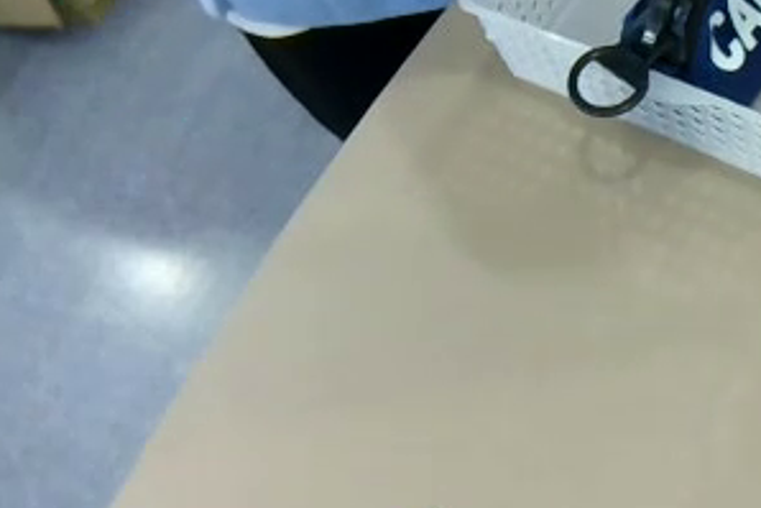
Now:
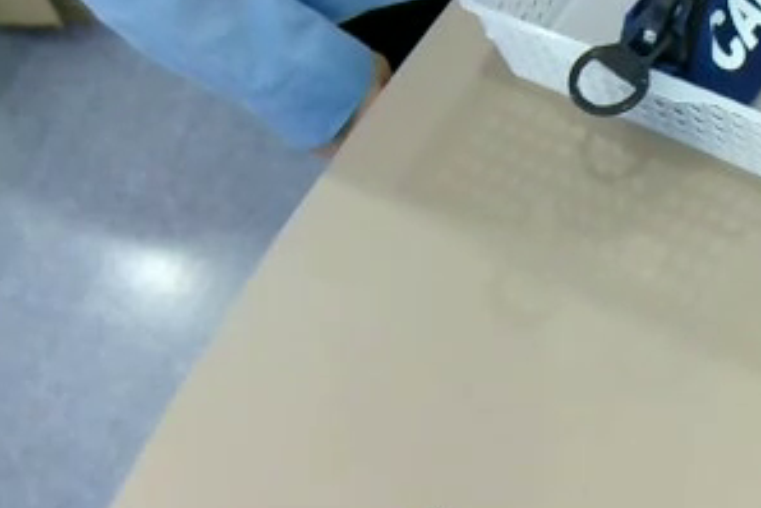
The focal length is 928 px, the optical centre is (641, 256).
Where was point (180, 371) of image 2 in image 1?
[180, 372]
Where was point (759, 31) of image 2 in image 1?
[758, 33]
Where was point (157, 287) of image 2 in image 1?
[156, 288]
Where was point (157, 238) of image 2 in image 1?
[156, 239]
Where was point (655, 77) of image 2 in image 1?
[654, 78]
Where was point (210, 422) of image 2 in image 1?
[211, 422]
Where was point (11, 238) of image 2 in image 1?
[11, 239]
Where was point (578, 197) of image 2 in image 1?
[578, 198]
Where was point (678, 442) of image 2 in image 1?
[677, 442]
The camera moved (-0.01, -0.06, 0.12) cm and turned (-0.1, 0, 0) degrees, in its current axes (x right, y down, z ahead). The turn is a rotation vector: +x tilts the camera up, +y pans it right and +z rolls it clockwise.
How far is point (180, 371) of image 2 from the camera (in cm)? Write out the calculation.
In image 1: (180, 372)
Lens distortion: too large to triangulate
Depth by eye ~ 154.2 cm
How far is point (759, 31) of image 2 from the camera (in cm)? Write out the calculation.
In image 1: (758, 33)
Lens distortion: small
Without the rotation = (758, 33) rotated by (0.1, 0, 0) degrees = (758, 31)
Shift in x = 758 - 759 = -1 px, too small to triangulate
Depth by eye ~ 51.2 cm
